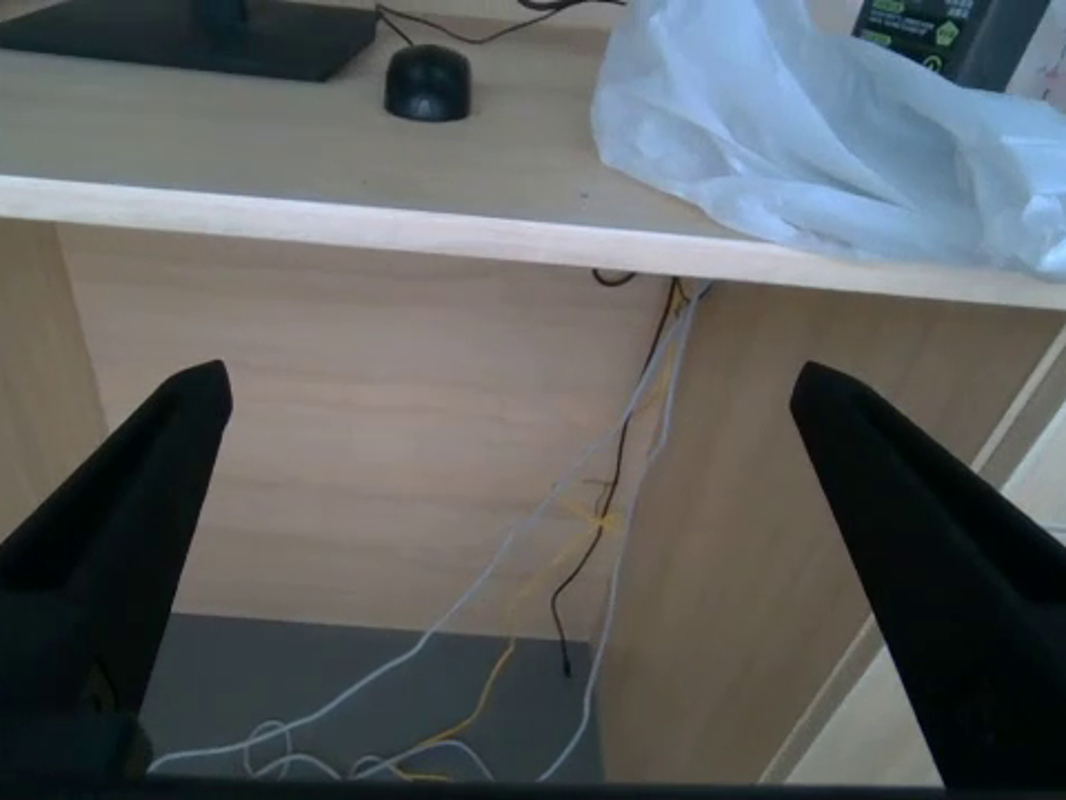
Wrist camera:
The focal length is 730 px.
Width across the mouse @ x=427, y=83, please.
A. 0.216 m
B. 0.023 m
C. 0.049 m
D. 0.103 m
C
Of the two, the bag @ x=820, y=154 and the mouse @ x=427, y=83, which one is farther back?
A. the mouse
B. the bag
A
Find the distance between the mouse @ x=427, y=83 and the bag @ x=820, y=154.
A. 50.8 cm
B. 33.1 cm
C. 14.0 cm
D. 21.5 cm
D
